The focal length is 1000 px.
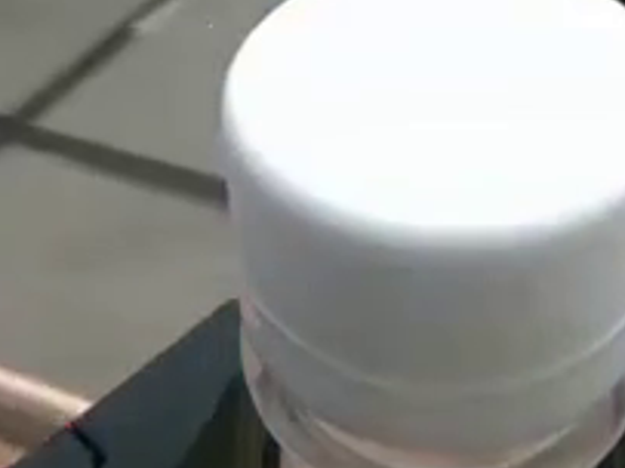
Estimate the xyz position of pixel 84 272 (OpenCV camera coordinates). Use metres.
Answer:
(-0.429, 0.071, 1.924)

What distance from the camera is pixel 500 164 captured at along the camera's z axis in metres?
0.063

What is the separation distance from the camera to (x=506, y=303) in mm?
64

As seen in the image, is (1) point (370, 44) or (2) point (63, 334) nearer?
(1) point (370, 44)

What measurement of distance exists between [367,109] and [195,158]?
2.144 metres

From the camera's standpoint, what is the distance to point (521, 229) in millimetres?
61

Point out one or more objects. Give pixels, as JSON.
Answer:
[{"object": "clear plastic bottle", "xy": [447, 300]}]

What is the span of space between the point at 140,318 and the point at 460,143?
1.802m

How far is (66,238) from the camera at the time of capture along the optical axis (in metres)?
1.993

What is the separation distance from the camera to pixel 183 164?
216.8cm

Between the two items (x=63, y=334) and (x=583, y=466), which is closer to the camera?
(x=583, y=466)

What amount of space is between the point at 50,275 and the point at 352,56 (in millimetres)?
1915

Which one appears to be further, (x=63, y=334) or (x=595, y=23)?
(x=63, y=334)

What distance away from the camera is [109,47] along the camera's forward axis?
2.538 metres

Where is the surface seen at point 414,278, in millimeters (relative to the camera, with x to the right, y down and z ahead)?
(6, 3, 63)

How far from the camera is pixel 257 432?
91mm

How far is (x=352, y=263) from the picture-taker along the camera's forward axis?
0.064m

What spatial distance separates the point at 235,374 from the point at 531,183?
3.5 centimetres
